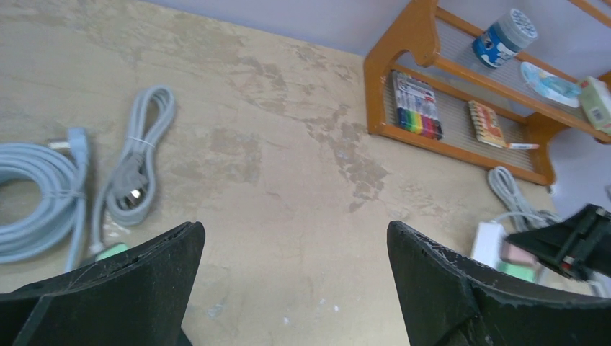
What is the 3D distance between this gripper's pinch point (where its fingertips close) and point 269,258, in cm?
26.6

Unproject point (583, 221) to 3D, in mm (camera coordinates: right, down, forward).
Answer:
(385, 64, 430)

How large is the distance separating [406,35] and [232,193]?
380 mm

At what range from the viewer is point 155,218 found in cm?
35.9

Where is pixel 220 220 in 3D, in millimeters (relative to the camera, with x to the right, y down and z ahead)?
(-113, 56, 389)

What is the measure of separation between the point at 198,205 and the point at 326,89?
0.31 m

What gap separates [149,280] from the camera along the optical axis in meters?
0.10

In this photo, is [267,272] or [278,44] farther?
[278,44]

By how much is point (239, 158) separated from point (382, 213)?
243 mm

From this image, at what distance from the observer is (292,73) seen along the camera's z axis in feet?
1.78

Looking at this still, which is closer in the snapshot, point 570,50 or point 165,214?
point 165,214

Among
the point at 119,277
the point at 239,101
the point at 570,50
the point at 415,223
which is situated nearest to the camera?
the point at 119,277

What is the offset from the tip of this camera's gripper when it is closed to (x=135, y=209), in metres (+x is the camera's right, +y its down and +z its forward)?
(-0.178, 0.010, 0.179)

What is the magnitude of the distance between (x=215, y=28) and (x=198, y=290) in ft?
1.34

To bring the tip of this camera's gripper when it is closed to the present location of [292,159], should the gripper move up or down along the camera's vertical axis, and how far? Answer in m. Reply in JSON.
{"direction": "up", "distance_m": 0.050}

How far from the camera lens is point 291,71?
1.784 ft

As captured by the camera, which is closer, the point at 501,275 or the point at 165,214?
the point at 501,275

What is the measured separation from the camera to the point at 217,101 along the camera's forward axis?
0.46 meters

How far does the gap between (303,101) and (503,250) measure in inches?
16.15

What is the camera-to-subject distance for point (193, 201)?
38.5cm

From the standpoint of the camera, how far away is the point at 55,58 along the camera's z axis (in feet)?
1.26

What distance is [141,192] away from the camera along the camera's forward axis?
335mm

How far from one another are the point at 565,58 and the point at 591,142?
0.21 m

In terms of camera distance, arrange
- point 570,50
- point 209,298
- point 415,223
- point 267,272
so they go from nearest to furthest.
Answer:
point 209,298, point 267,272, point 415,223, point 570,50

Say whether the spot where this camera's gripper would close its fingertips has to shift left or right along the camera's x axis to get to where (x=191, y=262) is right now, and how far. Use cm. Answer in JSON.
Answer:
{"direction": "left", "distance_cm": 4.3}

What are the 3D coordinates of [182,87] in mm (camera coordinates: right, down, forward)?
(-182, -127, 441)

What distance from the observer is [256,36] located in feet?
1.78
